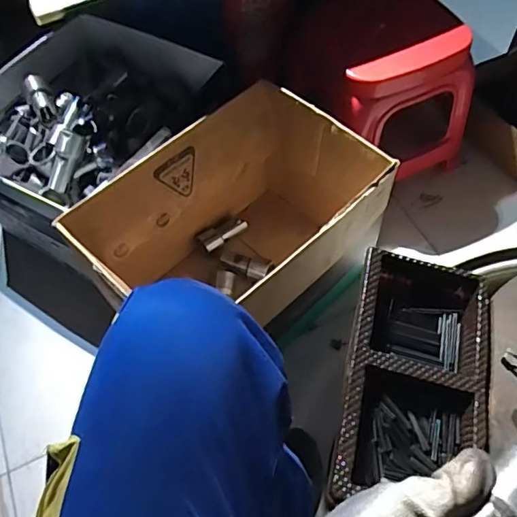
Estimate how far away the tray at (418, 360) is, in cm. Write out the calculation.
Endpoints: (375, 247), (334, 504)
Actual span ≈ 23.0 cm
Span in the image = √((375 - 334)² + (504 - 247)²) = 260 px
Focal length ≈ 500 px
Distance = focal length × actual span / span in the image = 500 × 23.0 / 260 = 44.2 cm
